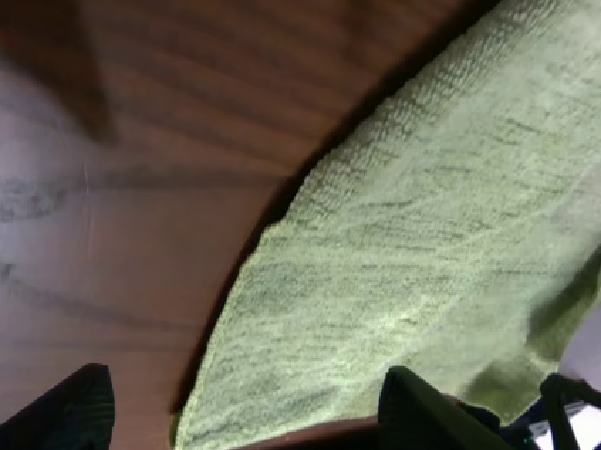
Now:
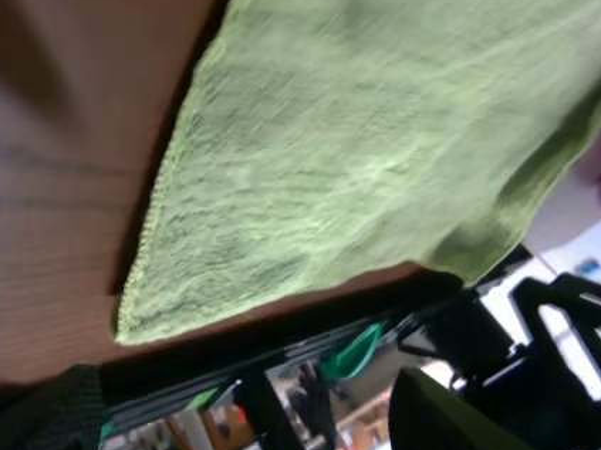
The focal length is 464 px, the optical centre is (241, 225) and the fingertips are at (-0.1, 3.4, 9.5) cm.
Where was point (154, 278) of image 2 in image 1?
[205, 404]
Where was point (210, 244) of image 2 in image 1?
[251, 378]
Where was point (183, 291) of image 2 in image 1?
[228, 415]
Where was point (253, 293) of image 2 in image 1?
[287, 419]
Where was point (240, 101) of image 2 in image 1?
[272, 284]
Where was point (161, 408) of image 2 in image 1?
out of view
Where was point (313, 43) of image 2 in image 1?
[322, 248]
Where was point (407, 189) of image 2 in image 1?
[422, 335]
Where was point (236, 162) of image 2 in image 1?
[270, 321]
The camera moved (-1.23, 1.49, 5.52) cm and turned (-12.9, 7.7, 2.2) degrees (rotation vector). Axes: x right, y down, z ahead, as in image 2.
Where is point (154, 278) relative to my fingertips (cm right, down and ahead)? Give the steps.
In image 1: (205, 404)
Lens distortion: small
Without the rotation = (205, 404) rotated by (12.9, -7.7, -2.2) degrees = (150, 296)
Parallax in y = 296 − 278 = 18 px
Pixels from centre = 296 − 225 = 71 px
Depth = (focal length × move down − pixels from centre × move ahead) / parallax = (464 × 1.49 − 71 × 5.52) / 18 = (691.36 − 391.92) / 18 = 299.44 / 18 = 16.6 cm
Right of the camera = (x − centre x) × depth / focal length = (154 − 241) × 16.6 / 464 = -3.1 cm
Down from the camera = (y − centre y) × depth / focal length = (278 − 225) × 16.6 / 464 = 1.9 cm
From the fingertips = (right, down, depth) − fingertips = (-3.1, 1.9, 16.6) − (-0.1, 3.4, 9.5) = (-3.0, -1.5, 7.1) cm
Between the fingers? no
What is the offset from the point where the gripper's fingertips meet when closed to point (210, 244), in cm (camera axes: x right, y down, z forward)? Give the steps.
In image 1: (251, 378)
Lens distortion: small
Without the rotation = (251, 378) rotated by (12.9, -7.7, -2.2) degrees = (193, 270)
Parallax in y = 270 − 244 = 26 px
Pixels from centre = 270 − 225 = 45 px
Depth = (focal length × move down − pixels from centre × move ahead) / parallax = (464 × 1.49 − 45 × 5.52) / 26 = (691.36 − 248.4) / 26 = 442.96 / 26 = 17.0 cm
Right of the camera = (x − centre x) × depth / focal length = (210 − 241) × 17.0 / 464 = -1.1 cm
Down from the camera = (y − centre y) × depth / focal length = (244 − 225) × 17.0 / 464 = 0.7 cm
From the fingertips = (right, down, depth) − fingertips = (-1.1, 0.7, 17.0) − (-0.1, 3.4, 9.5) = (-1.0, -2.7, 7.5) cm
Between the fingers? no
